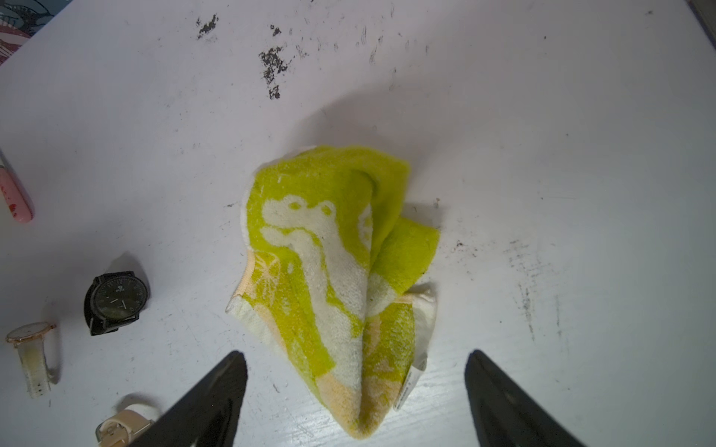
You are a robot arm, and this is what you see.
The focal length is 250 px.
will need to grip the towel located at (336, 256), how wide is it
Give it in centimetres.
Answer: 16.2cm.
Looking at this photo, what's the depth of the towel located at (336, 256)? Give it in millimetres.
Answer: 145mm.
